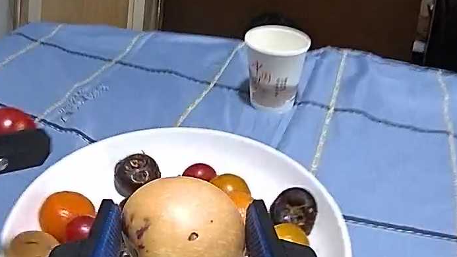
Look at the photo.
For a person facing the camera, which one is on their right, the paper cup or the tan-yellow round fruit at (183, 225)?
the tan-yellow round fruit
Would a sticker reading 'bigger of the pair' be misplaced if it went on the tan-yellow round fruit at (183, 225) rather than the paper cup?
yes
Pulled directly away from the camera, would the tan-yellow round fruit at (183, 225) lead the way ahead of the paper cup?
no
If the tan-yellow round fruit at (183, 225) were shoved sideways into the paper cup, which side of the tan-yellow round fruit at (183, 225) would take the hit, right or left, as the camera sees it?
right
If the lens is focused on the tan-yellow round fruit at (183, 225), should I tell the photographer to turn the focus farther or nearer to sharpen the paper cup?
farther
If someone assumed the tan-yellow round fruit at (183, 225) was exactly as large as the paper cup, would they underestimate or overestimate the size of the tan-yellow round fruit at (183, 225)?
overestimate
